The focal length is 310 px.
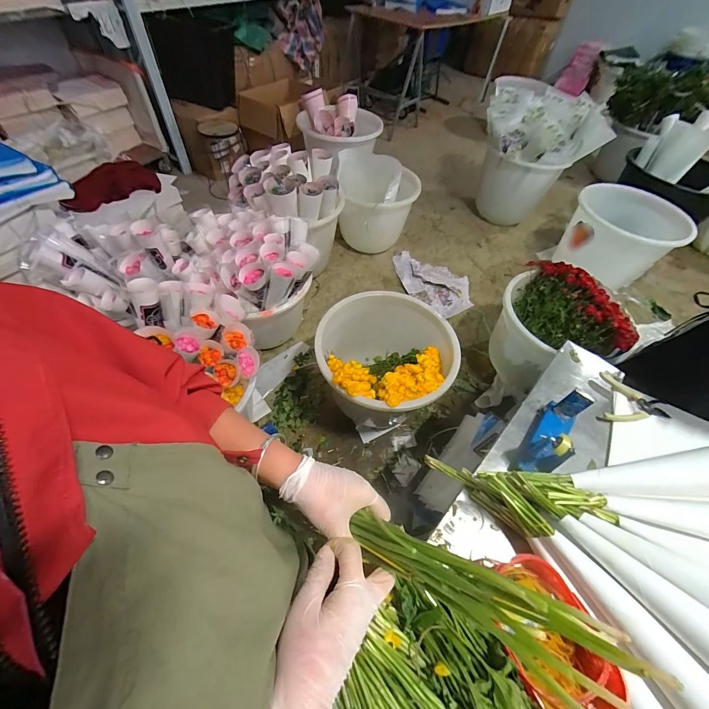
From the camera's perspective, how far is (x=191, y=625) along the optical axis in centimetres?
18.3

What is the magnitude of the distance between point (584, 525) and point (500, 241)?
247.8 cm

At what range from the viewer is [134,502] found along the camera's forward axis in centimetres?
19.6

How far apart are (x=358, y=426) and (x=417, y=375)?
44.8 cm

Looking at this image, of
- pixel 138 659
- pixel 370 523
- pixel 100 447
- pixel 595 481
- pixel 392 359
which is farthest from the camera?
pixel 392 359

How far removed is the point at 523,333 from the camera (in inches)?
56.25

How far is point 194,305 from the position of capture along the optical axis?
1.168 m

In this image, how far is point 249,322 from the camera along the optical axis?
1.414 meters

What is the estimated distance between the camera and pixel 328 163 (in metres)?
1.772

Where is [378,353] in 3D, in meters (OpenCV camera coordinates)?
(0.125, -0.004, 1.641)

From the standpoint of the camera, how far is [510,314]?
1.479 metres

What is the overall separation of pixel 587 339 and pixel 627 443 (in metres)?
0.812

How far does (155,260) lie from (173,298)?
0.862 ft

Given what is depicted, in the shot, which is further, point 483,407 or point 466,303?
point 466,303

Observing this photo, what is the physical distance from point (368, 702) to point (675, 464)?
2.278 feet

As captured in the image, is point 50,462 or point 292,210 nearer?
point 50,462

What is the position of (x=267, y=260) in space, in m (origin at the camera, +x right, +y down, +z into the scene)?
(-0.358, -0.390, 1.295)

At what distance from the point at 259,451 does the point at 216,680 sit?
16.2 cm

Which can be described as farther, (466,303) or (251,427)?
(466,303)

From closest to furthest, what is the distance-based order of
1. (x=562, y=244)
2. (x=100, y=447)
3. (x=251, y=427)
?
(x=100, y=447) < (x=251, y=427) < (x=562, y=244)

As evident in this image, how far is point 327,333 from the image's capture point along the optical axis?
1.542 m

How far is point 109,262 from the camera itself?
133.0cm

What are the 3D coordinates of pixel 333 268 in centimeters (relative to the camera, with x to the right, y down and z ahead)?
(-14.8, -59.5, 217.7)
